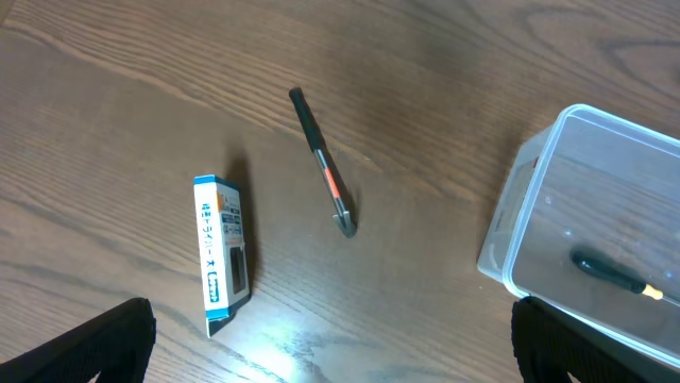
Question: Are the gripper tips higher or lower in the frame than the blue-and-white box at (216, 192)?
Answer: lower

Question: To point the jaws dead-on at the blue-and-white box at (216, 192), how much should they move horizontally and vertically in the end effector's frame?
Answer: left 11.9 centimeters, then down 7.1 centimeters

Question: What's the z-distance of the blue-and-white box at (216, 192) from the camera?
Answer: approx. 32.6 centimeters

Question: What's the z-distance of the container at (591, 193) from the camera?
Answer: approx. 40.3 centimeters

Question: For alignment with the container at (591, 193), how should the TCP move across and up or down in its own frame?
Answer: right 29.4 centimeters, then down 10.6 centimeters

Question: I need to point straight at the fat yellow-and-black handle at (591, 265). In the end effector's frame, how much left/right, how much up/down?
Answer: right 28.0 centimeters, then down 17.0 centimeters

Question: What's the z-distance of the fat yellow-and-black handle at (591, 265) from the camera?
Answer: approx. 38.3 centimeters

